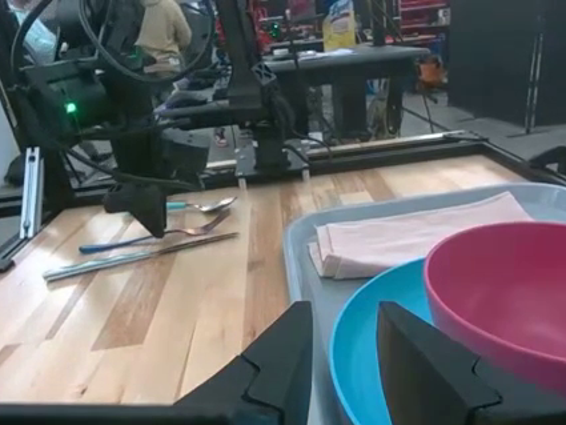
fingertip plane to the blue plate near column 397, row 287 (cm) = 22.9
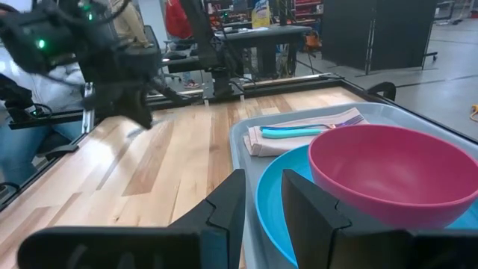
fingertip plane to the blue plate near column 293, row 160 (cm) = 22.9
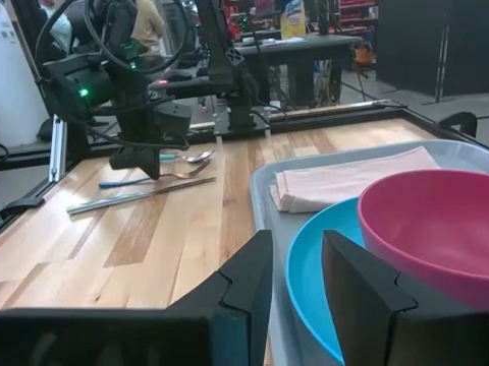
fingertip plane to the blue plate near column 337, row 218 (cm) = 22.9
